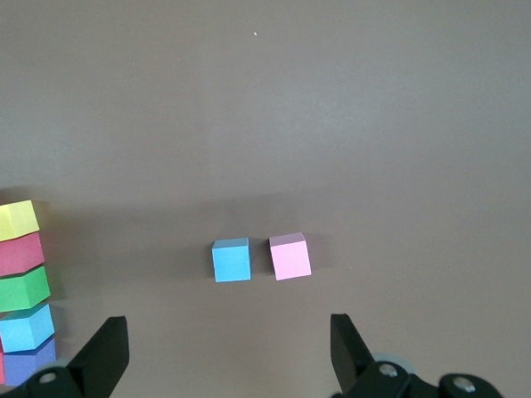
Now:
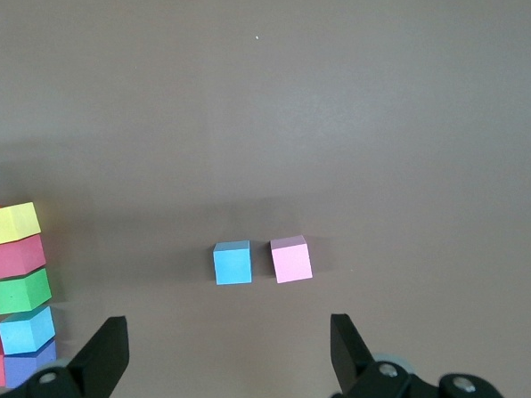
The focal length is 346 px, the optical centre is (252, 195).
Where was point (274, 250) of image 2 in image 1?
[273, 247]
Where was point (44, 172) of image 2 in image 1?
[42, 170]
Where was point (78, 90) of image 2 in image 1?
[76, 87]
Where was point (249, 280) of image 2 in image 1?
[247, 277]
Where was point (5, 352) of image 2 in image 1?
[5, 349]
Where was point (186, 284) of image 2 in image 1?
[185, 281]
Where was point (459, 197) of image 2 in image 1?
[458, 193]
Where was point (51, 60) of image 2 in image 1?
[48, 57]
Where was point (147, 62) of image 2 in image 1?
[145, 59]
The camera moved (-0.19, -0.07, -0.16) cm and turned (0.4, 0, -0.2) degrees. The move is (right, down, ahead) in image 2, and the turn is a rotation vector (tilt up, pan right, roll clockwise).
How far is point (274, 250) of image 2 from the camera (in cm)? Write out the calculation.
In image 1: (273, 247)
Lens distortion: small
With the camera's turn undone = (273, 247) rotated by (-0.4, 0, 0.2) degrees = (273, 250)
Parallax in x = 273 - 274 = -1 px, too small to triangulate
Depth ≈ 58.5 cm
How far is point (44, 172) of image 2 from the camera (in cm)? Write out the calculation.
In image 1: (42, 170)
Lens distortion: small
With the camera's turn undone = (42, 170) rotated by (-0.4, 0, 0.2) degrees = (42, 172)
Parallax in x = 42 - 44 = -2 px, too small to triangulate
Depth ≈ 64.0 cm
